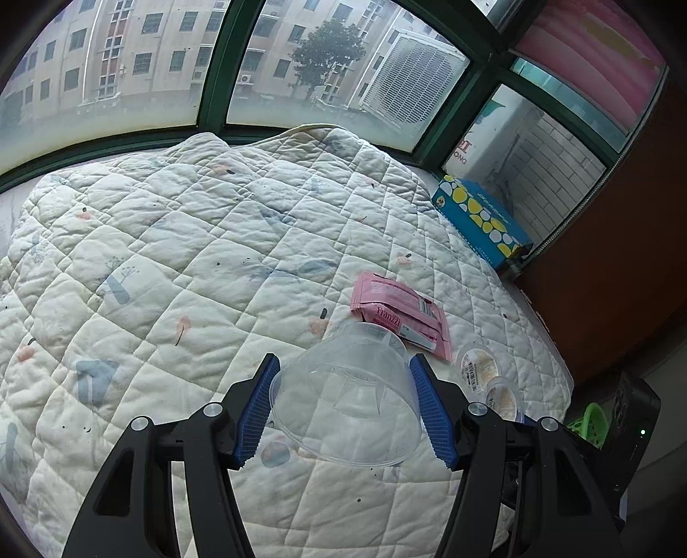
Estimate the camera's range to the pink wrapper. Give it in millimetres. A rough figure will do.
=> 270
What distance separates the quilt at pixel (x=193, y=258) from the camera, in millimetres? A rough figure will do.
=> 237
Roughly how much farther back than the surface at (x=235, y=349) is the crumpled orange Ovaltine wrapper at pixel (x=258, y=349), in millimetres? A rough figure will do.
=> can't see any crumpled orange Ovaltine wrapper
